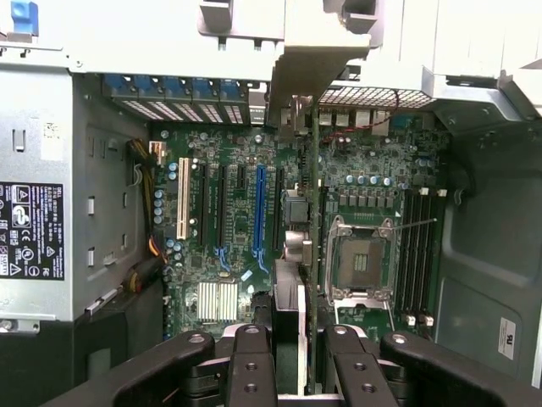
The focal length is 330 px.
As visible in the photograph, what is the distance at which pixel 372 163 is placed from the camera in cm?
36.5

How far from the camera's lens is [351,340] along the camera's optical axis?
0.103 metres

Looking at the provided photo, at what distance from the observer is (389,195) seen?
36.9cm

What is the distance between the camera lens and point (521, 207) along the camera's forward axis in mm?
261

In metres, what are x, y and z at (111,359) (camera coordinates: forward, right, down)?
(0.248, -0.119, 0.113)

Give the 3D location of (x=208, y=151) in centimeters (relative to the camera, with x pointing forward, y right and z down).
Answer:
(35.9, -6.6, -6.1)

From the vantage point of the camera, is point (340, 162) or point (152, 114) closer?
point (152, 114)

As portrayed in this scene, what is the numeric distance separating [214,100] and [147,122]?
13.0cm

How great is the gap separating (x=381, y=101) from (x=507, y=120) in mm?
93

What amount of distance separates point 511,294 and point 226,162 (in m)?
0.287

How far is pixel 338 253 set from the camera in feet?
1.218

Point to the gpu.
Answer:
(311, 220)

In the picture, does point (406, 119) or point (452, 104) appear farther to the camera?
point (406, 119)

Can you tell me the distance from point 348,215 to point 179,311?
0.216 m

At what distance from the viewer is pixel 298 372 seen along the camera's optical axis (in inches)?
4.60

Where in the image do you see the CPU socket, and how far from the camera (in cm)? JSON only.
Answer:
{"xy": [359, 263], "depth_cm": 37.3}

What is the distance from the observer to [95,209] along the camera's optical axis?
24.9 cm

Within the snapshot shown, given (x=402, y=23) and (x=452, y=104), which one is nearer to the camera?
(x=452, y=104)

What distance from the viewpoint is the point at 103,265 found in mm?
268
